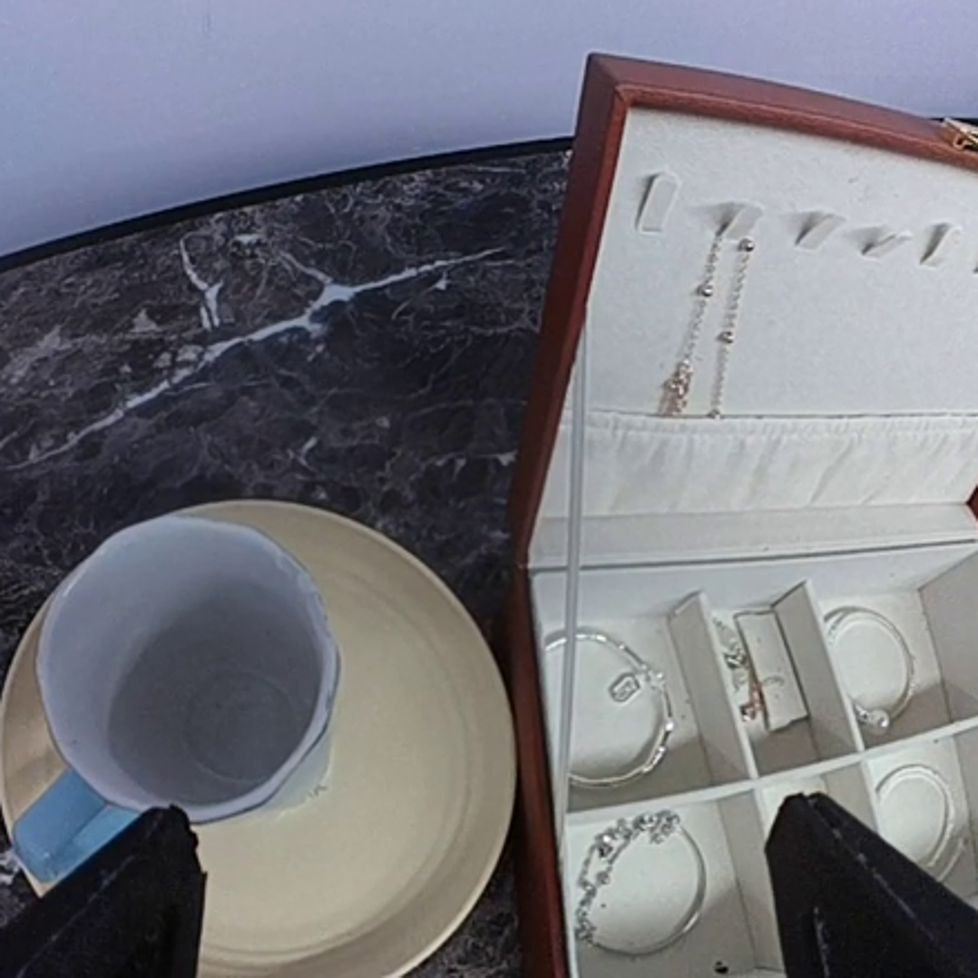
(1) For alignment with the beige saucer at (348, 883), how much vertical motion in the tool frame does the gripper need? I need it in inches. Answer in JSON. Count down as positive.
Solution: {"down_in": 6.5}
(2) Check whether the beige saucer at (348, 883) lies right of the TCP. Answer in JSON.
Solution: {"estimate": false}
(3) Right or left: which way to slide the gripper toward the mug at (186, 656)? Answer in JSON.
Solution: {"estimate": "left"}
